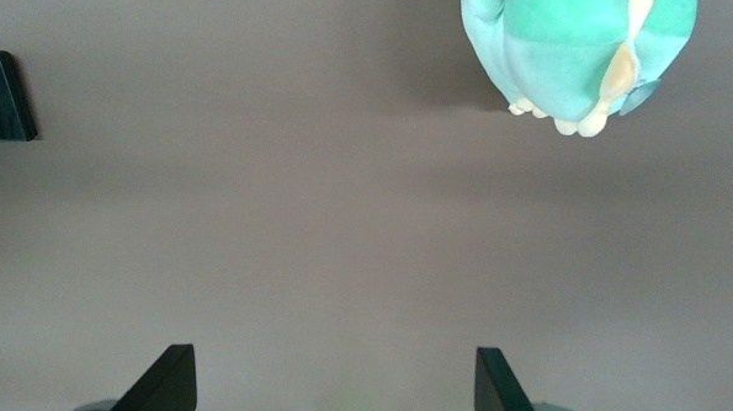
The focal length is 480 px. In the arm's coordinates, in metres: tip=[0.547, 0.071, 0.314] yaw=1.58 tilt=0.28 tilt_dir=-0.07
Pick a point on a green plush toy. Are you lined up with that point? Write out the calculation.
Green plush toy: at (578, 23)
Going straight down, the gripper lands at: (363, 118)
Gap right in the picture ≈ 0.122 m
Gap up in the picture ≈ 0.099 m
Picture right, in the arm's axes = (cos(yaw), sin(yaw)) = (cos(1.58), sin(1.58)) = (-0.009, 1.000)
Picture up, in the arm's axes = (-sin(yaw), cos(yaw)) = (-1.000, -0.009)
Move = gap right * picture right + gap up * picture up = 0.122 * (-0.009, 1.000) + 0.099 * (-1.000, -0.009) = (-0.100, 0.121) m
New position = tip + move = (0.547, 0.071) + (-0.100, 0.121) = (0.447, 0.192) m
Distance to move = sqrt((-0.100)^2 + 0.121^2) = 0.157 m
Lined up (within 0.02 m)? 0.157 >= 0.02, so no
